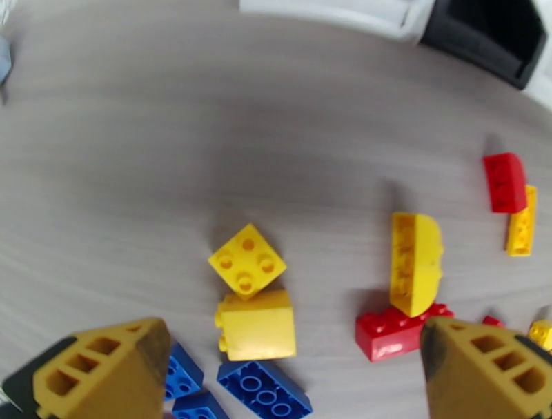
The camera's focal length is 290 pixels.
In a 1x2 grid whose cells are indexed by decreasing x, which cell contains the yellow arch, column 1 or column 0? column 0
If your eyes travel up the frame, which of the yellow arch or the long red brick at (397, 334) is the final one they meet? the yellow arch
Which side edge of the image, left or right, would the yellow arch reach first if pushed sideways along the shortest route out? right
